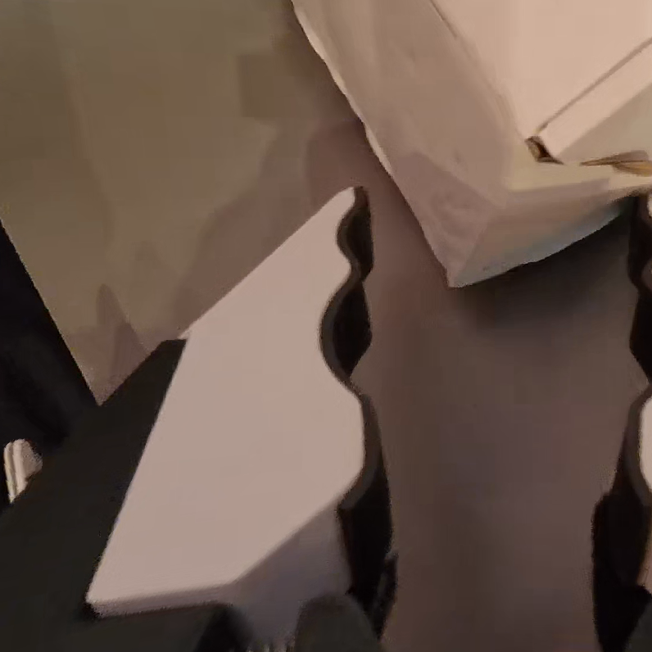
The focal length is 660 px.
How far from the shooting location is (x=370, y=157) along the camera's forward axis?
18.3cm

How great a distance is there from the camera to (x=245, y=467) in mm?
81

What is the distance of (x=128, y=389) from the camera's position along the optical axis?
0.308ft

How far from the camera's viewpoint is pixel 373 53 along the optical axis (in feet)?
0.465

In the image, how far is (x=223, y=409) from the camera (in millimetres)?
88

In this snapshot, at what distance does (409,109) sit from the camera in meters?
0.135

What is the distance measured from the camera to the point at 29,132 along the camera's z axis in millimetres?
273
